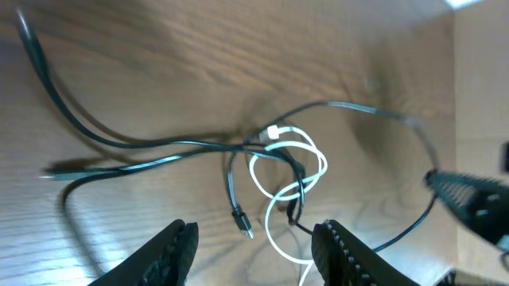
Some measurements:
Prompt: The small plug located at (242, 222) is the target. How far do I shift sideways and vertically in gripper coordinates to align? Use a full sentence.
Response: Move the gripper 1.5 centimeters to the left and 13.8 centimeters down.

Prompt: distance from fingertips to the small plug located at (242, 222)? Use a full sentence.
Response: From the end effector fingertips to the small plug located at (242, 222) it is 20.7 centimeters.

